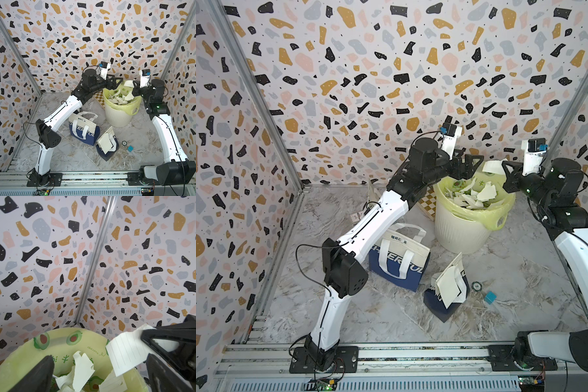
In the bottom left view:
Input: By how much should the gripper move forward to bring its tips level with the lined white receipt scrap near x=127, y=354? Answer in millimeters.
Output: 38
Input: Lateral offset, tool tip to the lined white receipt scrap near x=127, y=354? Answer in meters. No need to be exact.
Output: right 0.04
